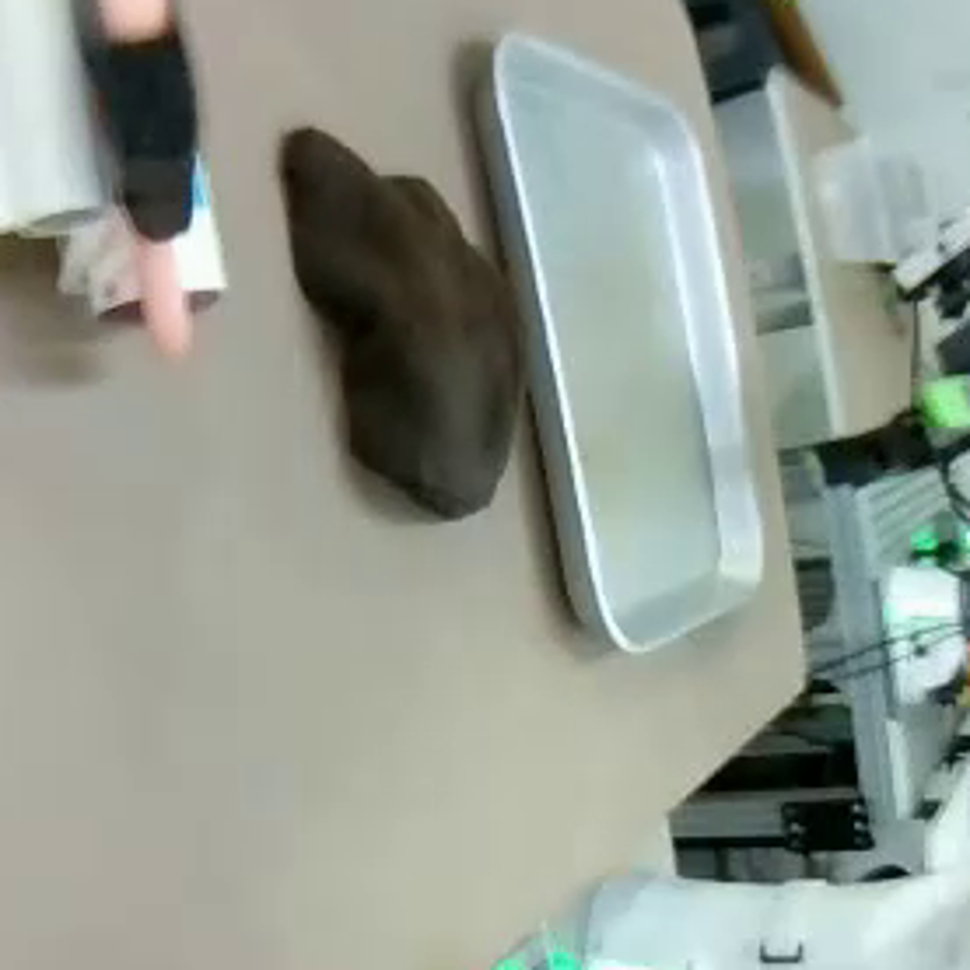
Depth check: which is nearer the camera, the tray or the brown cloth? brown cloth
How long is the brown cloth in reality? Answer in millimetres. 162
